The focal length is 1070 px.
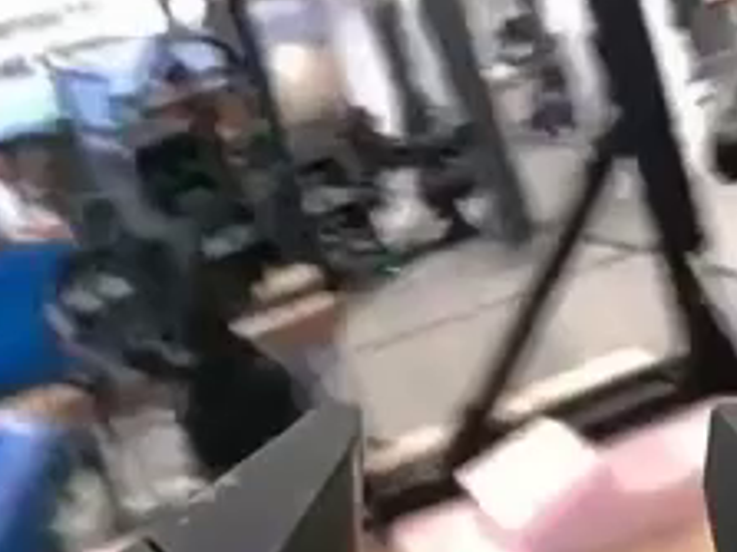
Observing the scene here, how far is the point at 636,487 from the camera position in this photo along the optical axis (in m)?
0.667

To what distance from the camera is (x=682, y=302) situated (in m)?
0.812

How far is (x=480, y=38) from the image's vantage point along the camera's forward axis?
4.512 m

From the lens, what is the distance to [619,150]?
0.792 m

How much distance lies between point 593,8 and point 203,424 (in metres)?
0.414

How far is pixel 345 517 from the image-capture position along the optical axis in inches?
3.57

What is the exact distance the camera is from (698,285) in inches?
31.61

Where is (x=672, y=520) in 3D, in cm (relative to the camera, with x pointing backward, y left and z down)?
(-65.3, -19.0, 15.2)

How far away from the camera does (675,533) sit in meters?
0.638

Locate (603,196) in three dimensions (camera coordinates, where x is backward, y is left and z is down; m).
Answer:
(-0.813, -0.182, -0.061)

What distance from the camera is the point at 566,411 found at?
0.857m

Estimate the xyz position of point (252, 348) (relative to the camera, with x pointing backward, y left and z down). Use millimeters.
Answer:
(-779, 81, 52)

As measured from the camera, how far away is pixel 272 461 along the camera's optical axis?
89 millimetres

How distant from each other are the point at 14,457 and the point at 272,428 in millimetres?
336
